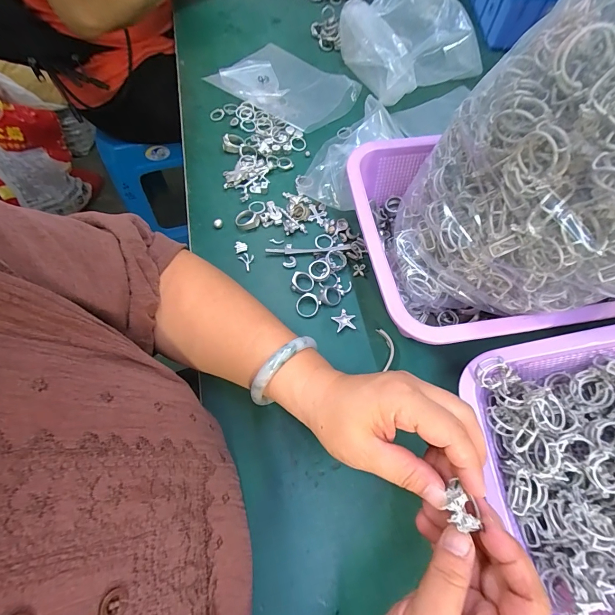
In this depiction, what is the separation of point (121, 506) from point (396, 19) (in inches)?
26.43

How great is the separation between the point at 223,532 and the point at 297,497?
7.3 centimetres

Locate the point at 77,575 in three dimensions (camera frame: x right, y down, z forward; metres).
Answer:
(-0.102, 0.118, 0.150)

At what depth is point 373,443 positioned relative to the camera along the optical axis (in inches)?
8.20

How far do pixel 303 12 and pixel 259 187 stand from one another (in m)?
0.41

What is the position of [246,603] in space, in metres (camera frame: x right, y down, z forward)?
(-0.043, 0.209, 0.239)

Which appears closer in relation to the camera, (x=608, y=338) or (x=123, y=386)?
(x=123, y=386)

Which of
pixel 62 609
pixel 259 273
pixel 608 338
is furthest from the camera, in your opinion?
pixel 259 273

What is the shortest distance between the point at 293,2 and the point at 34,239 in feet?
2.24

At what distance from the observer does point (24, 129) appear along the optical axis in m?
1.11

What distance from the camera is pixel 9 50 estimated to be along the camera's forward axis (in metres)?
0.57

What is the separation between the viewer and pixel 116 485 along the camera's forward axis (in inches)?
6.77

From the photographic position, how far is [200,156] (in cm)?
43.9

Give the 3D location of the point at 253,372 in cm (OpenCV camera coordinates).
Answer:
(-4.1, 5.0, 25.7)

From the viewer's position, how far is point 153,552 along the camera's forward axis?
177 mm

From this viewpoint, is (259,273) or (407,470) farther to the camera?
(259,273)

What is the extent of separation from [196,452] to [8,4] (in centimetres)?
77.8

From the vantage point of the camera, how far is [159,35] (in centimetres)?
63.6

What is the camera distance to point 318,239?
38.8 centimetres

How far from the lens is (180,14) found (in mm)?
541

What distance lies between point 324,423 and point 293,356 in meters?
0.06

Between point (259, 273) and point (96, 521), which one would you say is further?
point (259, 273)

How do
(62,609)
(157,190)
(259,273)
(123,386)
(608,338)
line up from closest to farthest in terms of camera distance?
1. (62,609)
2. (123,386)
3. (608,338)
4. (259,273)
5. (157,190)
